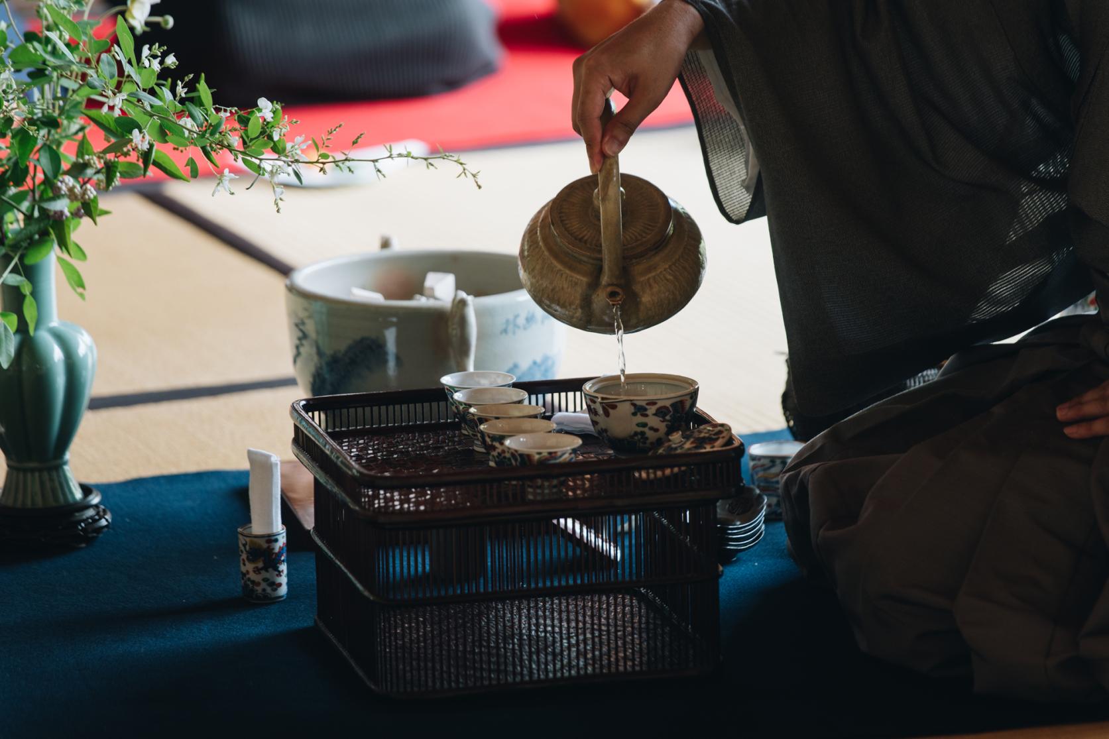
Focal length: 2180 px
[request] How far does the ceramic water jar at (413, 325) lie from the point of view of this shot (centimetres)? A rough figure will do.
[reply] 206 cm.
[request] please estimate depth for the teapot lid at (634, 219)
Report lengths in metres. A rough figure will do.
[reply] 1.83 m.
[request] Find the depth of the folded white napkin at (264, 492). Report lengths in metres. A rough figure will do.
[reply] 1.86 m.
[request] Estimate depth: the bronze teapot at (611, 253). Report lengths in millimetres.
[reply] 1806 mm.
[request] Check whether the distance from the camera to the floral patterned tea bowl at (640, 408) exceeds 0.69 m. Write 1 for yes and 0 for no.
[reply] 1
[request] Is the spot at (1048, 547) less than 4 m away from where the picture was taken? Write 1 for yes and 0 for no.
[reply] 1
